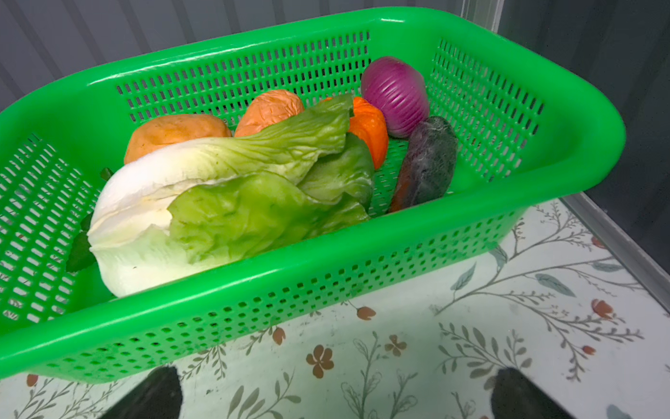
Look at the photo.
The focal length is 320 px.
Input: Distance, the carrot at [397, 195] to the eggplant at [432, 165]?
Output: 0.032 m
Input: Is the onion at [396, 95] nearer the camera than the carrot at [397, 195] is? Reply YES or NO.
Output: NO
Input: Tell me the distance from the viewpoint to point [164, 136].
Output: 0.266 m
Input: When you look at this picture and think about how far things are from the camera, which would you say is nearer, point [568, 372] or the cabbage at [213, 200]?
Output: the cabbage at [213, 200]
Input: Is the camera closer to point [74, 193] than to point [512, 395]? Reply YES or NO.
Output: NO
Input: From where this photo was taken, how far away is the eggplant at [432, 165]?
Output: 0.232 m
Input: What depth does the camera see point [219, 175] at?
Output: 0.181 m
